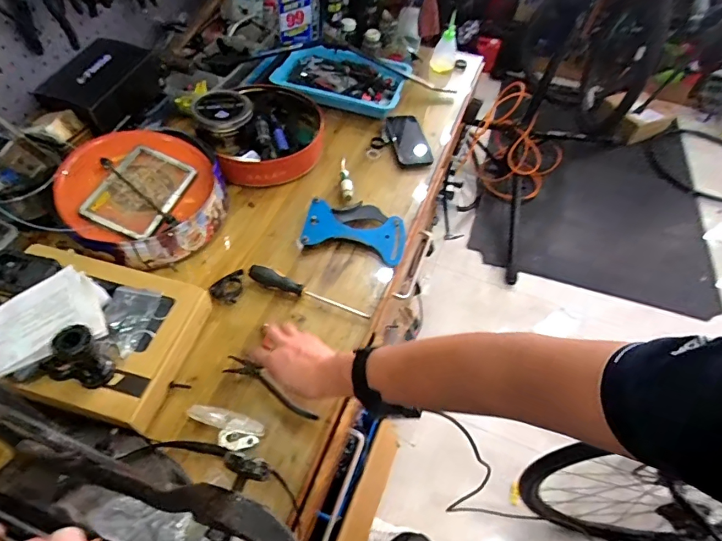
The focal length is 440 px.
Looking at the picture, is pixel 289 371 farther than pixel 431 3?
No

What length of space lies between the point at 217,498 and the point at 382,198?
2.388 feet

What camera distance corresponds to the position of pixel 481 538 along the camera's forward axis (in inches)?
49.70

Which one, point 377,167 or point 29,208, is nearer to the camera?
point 29,208

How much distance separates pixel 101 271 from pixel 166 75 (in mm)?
543

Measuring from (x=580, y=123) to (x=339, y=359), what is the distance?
245.7 centimetres

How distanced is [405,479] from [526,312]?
93.5cm

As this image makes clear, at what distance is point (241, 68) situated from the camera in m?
1.034

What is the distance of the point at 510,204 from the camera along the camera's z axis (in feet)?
7.162

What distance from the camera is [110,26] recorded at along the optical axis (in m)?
0.923

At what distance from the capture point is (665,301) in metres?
1.972

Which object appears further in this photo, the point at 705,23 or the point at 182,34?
the point at 705,23

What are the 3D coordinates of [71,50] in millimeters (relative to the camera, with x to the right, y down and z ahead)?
(-576, -437, 844)

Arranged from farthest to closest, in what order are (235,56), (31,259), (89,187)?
(235,56)
(89,187)
(31,259)

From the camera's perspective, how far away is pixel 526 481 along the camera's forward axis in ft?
3.910

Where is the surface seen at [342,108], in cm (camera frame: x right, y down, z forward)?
(-4.8, -39.8, 107.8)

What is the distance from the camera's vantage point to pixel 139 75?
0.940 meters

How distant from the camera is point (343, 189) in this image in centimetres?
90.0

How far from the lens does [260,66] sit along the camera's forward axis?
1057mm

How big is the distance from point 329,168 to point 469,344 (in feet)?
2.105

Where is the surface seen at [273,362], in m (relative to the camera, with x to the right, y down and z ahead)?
(-0.116, 0.121, 0.577)

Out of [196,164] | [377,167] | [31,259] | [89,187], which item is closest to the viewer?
[31,259]

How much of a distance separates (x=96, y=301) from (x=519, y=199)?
79.44 inches
